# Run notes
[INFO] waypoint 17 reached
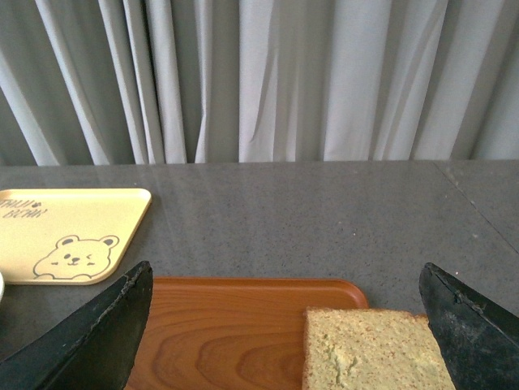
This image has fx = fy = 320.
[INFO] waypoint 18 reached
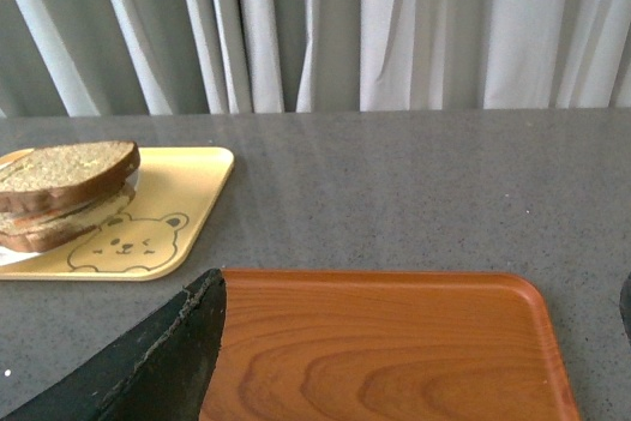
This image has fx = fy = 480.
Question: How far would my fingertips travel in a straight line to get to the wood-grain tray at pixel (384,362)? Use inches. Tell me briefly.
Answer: Approximately 11.2 inches.

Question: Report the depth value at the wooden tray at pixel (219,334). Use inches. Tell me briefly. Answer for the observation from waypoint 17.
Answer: Looks like 14.1 inches.

